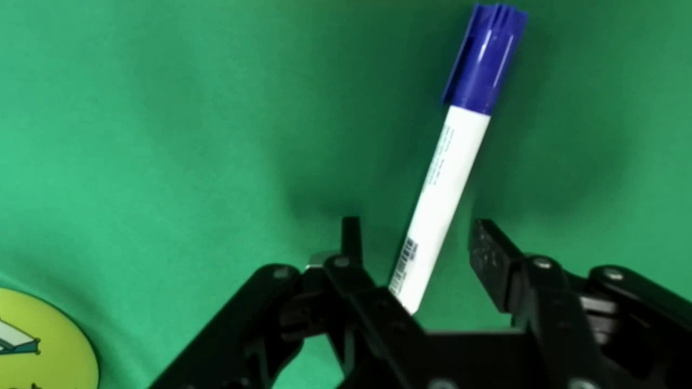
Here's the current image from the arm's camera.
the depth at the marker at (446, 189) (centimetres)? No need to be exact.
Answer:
16
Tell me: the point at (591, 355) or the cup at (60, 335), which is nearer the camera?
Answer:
point at (591, 355)
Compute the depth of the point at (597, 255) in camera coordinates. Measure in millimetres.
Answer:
188
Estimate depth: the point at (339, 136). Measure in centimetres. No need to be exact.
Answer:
16
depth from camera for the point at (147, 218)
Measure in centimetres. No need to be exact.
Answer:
17
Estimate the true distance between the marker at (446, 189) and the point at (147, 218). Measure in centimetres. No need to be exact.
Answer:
12
